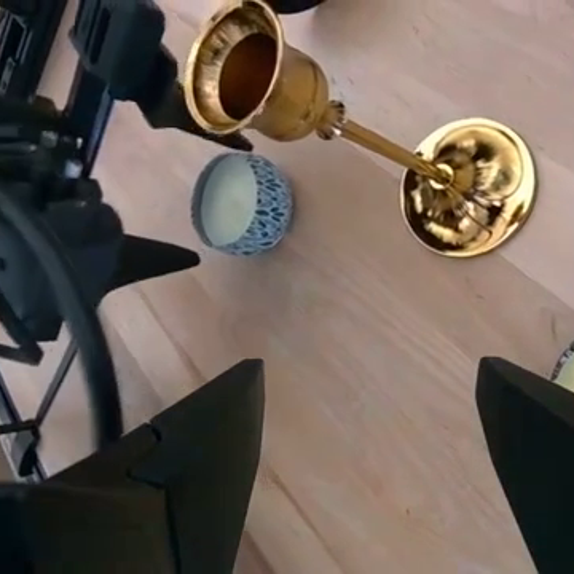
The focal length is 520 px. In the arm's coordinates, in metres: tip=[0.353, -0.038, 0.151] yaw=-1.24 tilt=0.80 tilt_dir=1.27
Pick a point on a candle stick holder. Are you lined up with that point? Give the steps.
Candle stick holder: pixel (255, 80)
Spot straight below the gripper: (565, 354)
Gap right in the image ≈ -0.033 m
Gap up in the image ≈ 0.075 m
Image right, in the arm's axes = (cos(yaw), sin(yaw)) = (cos(-1.24), sin(-1.24)) = (0.325, -0.946)
Image up, in the arm's axes = (-sin(yaw), cos(yaw)) = (0.946, 0.325)
Move = gap right × image right + gap up × image up = -0.033 × (0.325, -0.946) + 0.075 × (0.946, 0.325) = (0.060, 0.056) m
Target = tip + move = (0.353, -0.038) + (0.060, 0.056) = (0.413, 0.018) m
Length of the move = √(0.060² + 0.056²) = 0.082 m
Lined up (within 0.02 m)? 0.082 ≥ 0.02, so no
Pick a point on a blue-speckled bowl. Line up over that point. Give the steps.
Blue-speckled bowl: pixel (265, 230)
Spot straight below the gripper: (565, 354)
Gap right in the image ≈ -0.157 m
Gap up in the image ≈ 0.070 m
Image right, in the arm's axes = (cos(yaw), sin(yaw)) = (cos(-1.24), sin(-1.24)) = (0.325, -0.946)
Image up, in the arm's axes = (-sin(yaw), cos(yaw)) = (0.946, 0.325)
Move = gap right × image right + gap up × image up = -0.157 × (0.325, -0.946) + 0.070 × (0.946, 0.325) = (0.015, 0.171) m
Target = tip + move = (0.353, -0.038) + (0.015, 0.171) = (0.368, 0.133) m
Length of the move = √(0.015² + 0.171²) = 0.172 m
Lined up already (within 0.02 m)? 0.172 ≥ 0.02, so no
